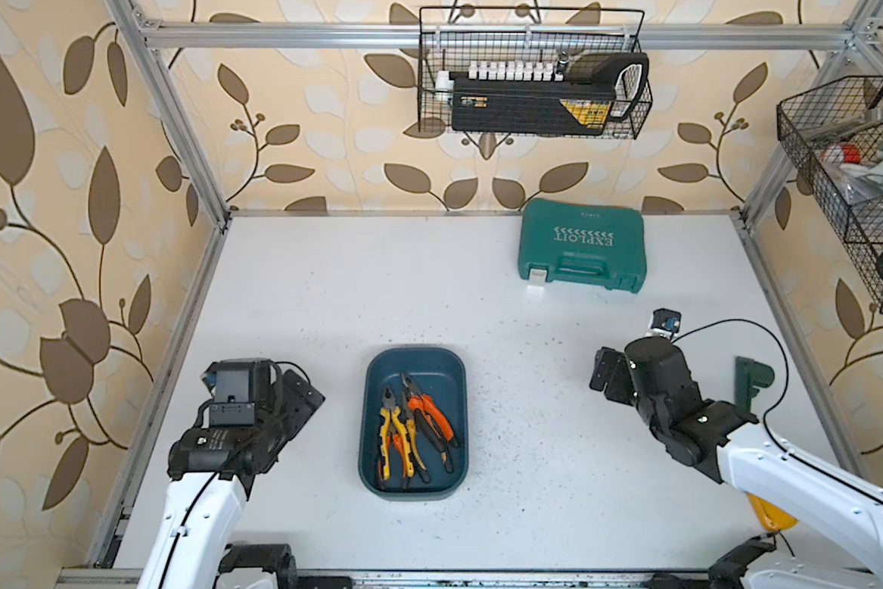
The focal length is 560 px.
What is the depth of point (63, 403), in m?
0.79
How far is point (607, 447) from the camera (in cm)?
90.4
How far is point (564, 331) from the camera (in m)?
1.04
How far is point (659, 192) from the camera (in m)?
1.23
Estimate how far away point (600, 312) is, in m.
1.08
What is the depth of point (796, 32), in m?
0.94
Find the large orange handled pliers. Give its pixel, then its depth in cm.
(428, 414), 91.7 cm
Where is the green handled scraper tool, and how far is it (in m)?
(750, 376), 0.959 m
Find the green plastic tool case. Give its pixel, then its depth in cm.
(559, 241), 112.2 cm
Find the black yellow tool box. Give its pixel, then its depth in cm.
(580, 103), 85.3 cm
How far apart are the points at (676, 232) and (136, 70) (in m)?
1.10
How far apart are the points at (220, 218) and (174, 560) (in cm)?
91.2
